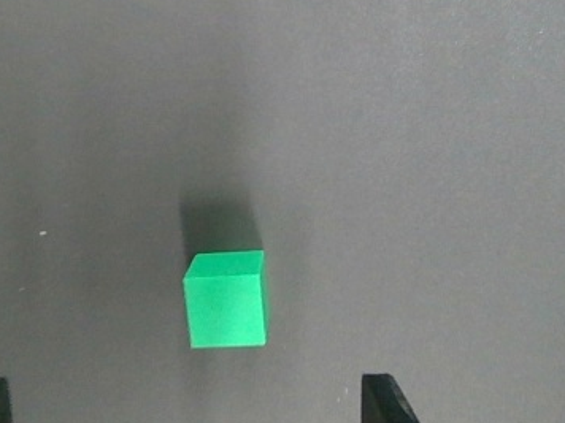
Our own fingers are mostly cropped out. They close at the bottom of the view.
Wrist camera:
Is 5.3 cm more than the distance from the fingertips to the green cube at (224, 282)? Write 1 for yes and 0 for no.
0
